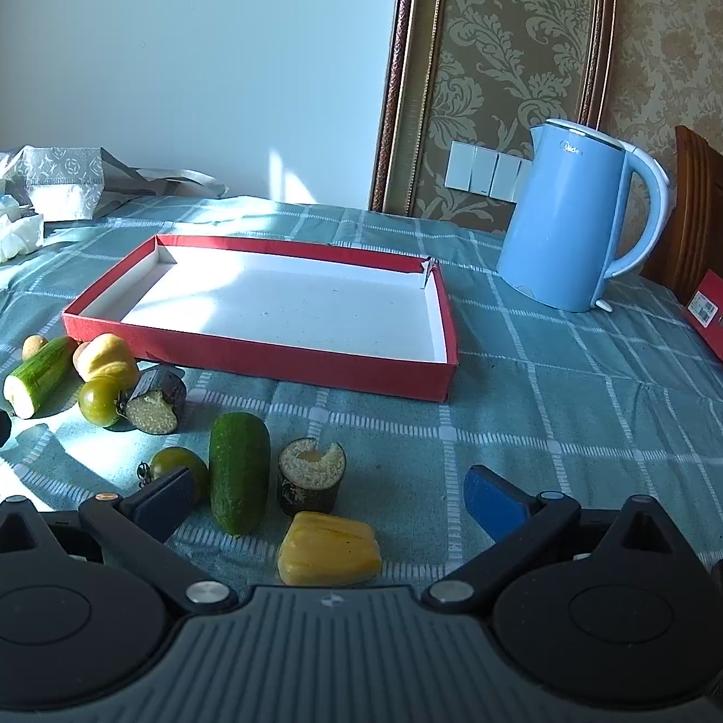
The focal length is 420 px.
Prompt: Which one's nearer, the yellow fruit seen at (107,355) or the whole cucumber seen at (239,437)? Use a full sentence.
Response: The yellow fruit seen at (107,355) and the whole cucumber seen at (239,437) differ in depth, and the closer of them is the whole cucumber.

Prompt: will need to grip the whole cucumber seen at (239,437), how wide is it
Measure in centimeters. Use a full sentence.
Response: The real-world width of the whole cucumber seen at (239,437) is close to 3.1cm.

